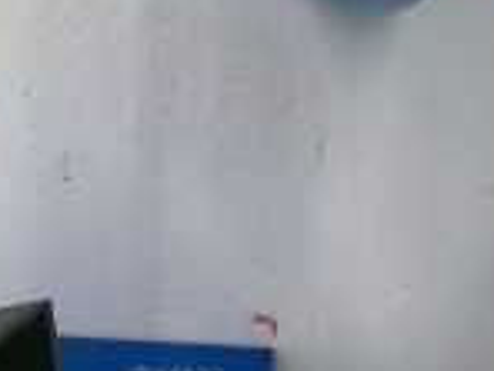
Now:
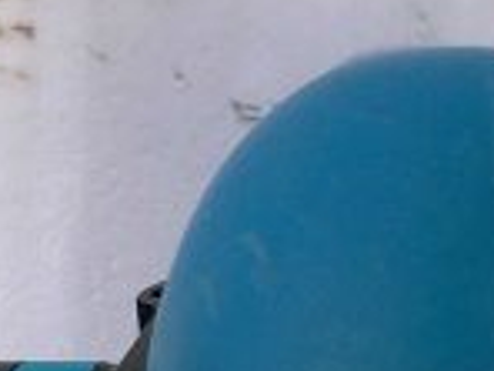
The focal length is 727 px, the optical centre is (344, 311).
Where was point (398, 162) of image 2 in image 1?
out of view
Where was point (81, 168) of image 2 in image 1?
out of view
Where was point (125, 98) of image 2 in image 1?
out of view
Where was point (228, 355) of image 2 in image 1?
out of view
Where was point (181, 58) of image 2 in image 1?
out of view
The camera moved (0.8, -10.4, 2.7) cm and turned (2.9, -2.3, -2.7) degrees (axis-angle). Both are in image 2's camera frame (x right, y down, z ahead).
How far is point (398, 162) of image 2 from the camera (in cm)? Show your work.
In image 1: out of view, so can't triangulate
Depth ≈ 8.4 cm
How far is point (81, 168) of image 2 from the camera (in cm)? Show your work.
In image 1: out of view, so can't triangulate
Depth ≈ 21.2 cm
